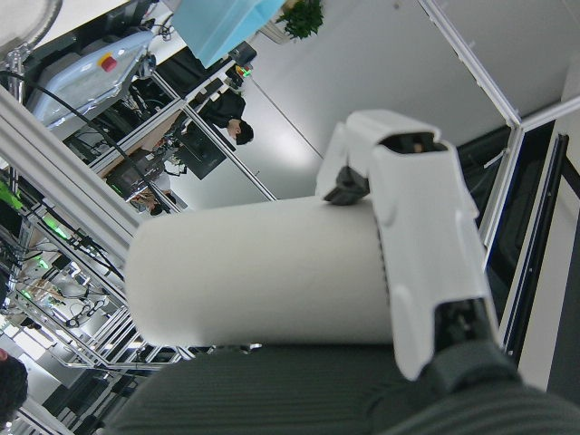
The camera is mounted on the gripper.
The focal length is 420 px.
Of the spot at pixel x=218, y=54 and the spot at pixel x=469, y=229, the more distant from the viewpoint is the spot at pixel x=218, y=54.
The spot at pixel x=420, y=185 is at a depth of 91 millimetres.
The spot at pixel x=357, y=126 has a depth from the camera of 105 millimetres.
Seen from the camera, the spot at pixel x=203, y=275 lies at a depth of 120 millimetres.
